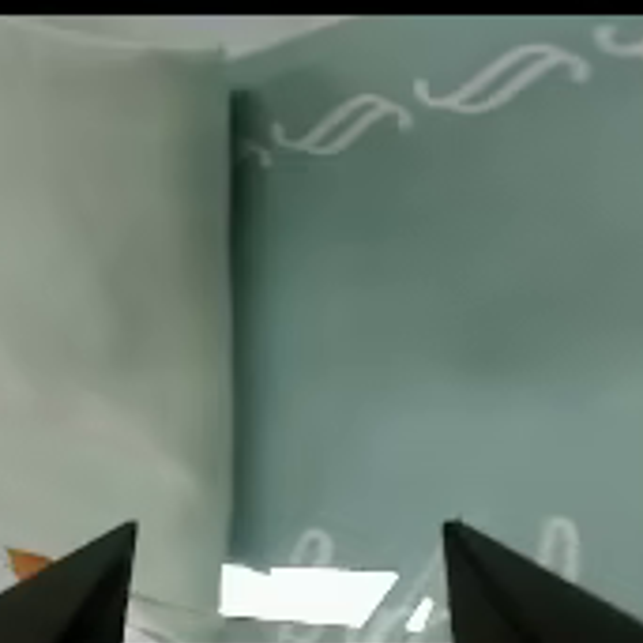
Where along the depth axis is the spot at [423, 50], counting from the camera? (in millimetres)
around 176 mm

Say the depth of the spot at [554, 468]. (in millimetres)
around 184 mm

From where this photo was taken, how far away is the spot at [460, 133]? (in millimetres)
around 176 mm

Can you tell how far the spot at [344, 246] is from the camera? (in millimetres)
around 195 mm

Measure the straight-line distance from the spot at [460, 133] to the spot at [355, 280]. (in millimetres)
around 40 mm

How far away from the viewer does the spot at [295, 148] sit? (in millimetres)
around 194 mm

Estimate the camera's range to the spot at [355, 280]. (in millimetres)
around 196 mm

